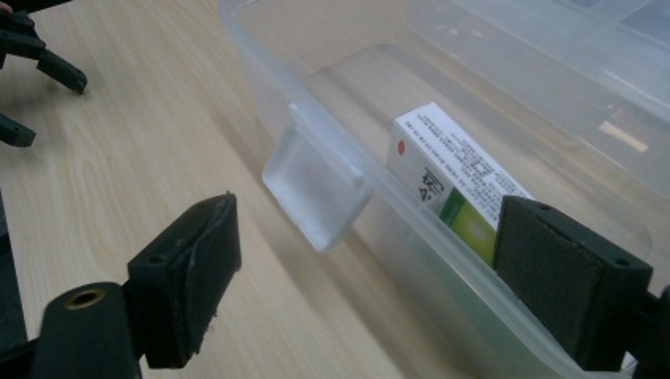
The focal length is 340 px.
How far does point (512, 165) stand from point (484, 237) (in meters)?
0.161

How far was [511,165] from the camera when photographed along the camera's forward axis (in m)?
0.285

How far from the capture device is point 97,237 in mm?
255

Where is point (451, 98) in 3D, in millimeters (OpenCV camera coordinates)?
(113, -88, 327)

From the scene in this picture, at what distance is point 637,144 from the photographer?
0.957ft

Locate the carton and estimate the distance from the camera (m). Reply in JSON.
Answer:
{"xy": [454, 185], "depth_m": 0.159}

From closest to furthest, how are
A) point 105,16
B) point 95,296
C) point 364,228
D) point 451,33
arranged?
point 95,296
point 364,228
point 451,33
point 105,16

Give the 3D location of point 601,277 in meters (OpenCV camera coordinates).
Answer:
(0.051, 0.016, 0.065)

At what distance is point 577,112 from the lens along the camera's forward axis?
31.0 cm

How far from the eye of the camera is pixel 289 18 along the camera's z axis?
0.388 meters

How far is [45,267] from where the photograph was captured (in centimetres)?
24.3

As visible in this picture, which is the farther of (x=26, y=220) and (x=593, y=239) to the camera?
(x=26, y=220)

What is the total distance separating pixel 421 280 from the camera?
0.206 meters

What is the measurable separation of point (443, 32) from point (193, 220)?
0.363 meters

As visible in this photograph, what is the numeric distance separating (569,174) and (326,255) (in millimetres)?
210

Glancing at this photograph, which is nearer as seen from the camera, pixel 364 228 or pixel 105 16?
pixel 364 228

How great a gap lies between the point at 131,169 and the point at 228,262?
0.248 meters

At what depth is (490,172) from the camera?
0.529 ft
